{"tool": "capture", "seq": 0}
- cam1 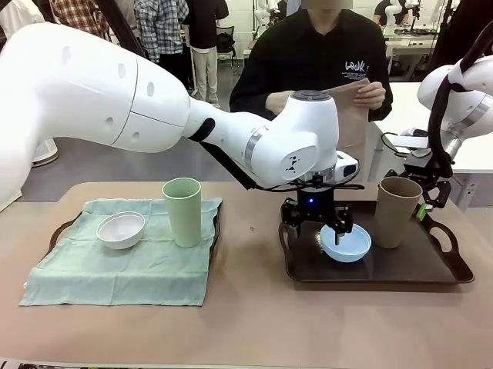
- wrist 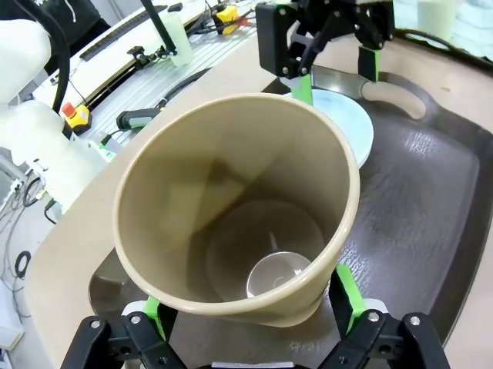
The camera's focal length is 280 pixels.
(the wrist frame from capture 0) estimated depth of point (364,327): 8.5 centimetres
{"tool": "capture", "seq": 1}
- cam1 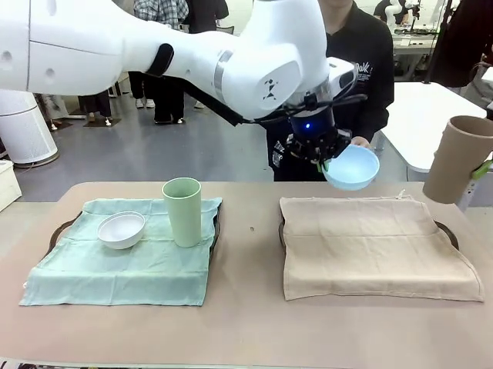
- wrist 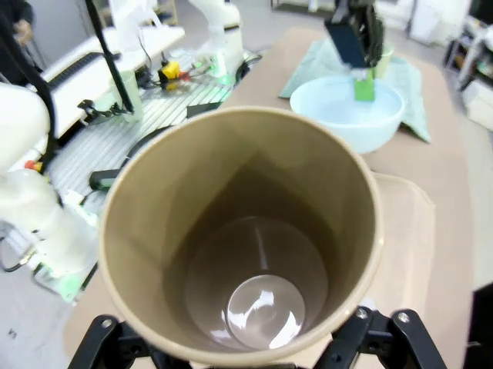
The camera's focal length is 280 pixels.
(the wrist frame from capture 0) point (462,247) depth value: 19.1 centimetres
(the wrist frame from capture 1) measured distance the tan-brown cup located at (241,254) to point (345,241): 6.6 centimetres
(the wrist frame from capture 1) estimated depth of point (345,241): 11.3 centimetres
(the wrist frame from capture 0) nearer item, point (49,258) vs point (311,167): point (311,167)
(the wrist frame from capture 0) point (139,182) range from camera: 10.9 centimetres
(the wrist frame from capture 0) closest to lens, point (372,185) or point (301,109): point (301,109)
